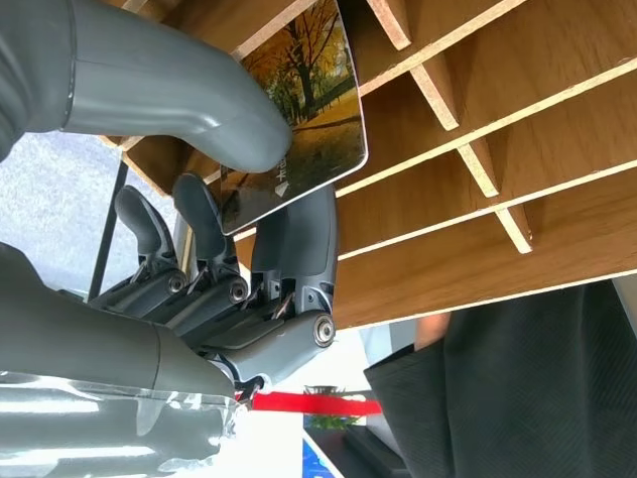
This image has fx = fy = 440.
<question>Work out how far point (518,138) is from the camera's viewpoint.</question>
<answer>I'd estimate 5.3 inches.</answer>
<question>Work out how far point (499,286) is from the camera's viewpoint.</question>
<answer>I'd estimate 6.1 inches.</answer>
<question>Work out how far point (549,162) is from the camera's viewpoint.</question>
<answer>I'd estimate 5.0 inches.</answer>
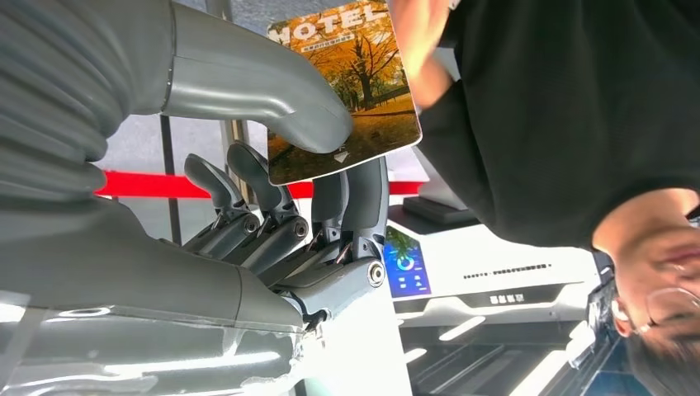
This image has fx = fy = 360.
<question>Work out how far point (607,68) is from the camera's viewpoint.</question>
<answer>I'd estimate 20.8 inches.</answer>
<question>Work out how far point (593,40) is from the camera's viewpoint.</question>
<answer>I'd estimate 21.0 inches.</answer>
<question>Work out how far point (671,126) is from the camera's viewpoint.</question>
<answer>I'd estimate 19.9 inches.</answer>
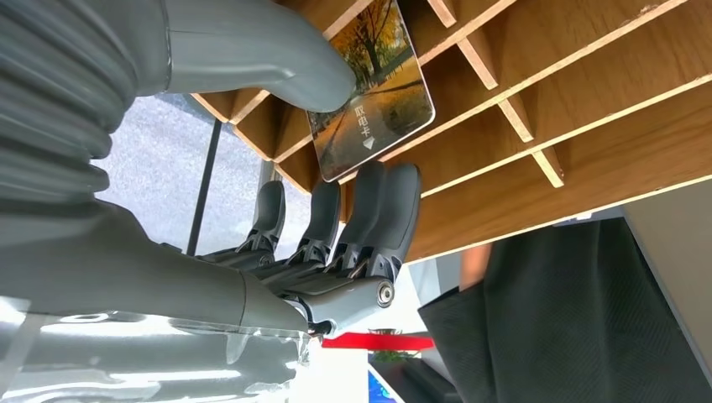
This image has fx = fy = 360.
<question>Work out how far point (576,280) is from the camera's viewpoint.</question>
<answer>I'd estimate 24.1 inches.</answer>
<question>Work out how far point (636,318) is from the camera's viewpoint.</question>
<answer>I'd estimate 22.7 inches.</answer>
<question>Work out how far point (673,83) is from the camera's viewpoint.</question>
<answer>I'd estimate 4.2 inches.</answer>
